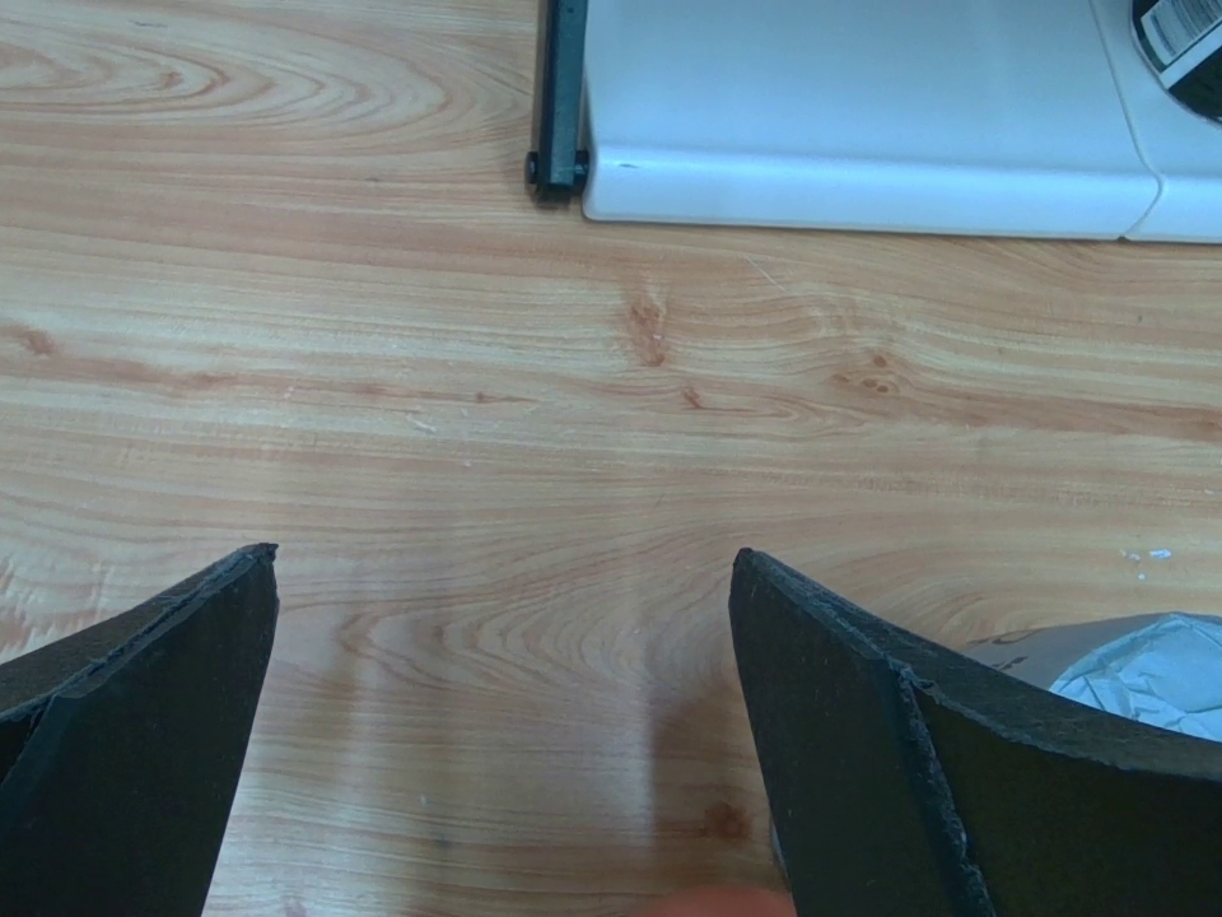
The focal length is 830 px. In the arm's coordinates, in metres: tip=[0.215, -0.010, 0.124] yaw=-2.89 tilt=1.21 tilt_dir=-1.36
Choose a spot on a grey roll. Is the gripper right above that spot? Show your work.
Grey roll: pixel (1192, 673)
Spot straight below the gripper: (456, 648)
Gap right in the image ≈ 0.146 m
Gap up in the image ≈ -0.015 m
Image right, in the arm's axes = (cos(yaw), sin(yaw)) = (cos(-2.89), sin(-2.89)) = (-0.969, -0.249)
Image up, in the arm's axes = (-sin(yaw), cos(yaw)) = (0.249, -0.969)
Move = gap right × image right + gap up × image up = 0.146 × (-0.969, -0.249) + (-0.015) × (0.249, -0.969) = (-0.145, -0.022) m
Target = tip + move = (0.215, -0.010) + (-0.145, -0.022) = (0.070, -0.032) m
Distance to move = √((-0.145)² + (-0.022)²) = 0.147 m
Lined up (within 0.02 m)? 0.147 ≥ 0.02, so no
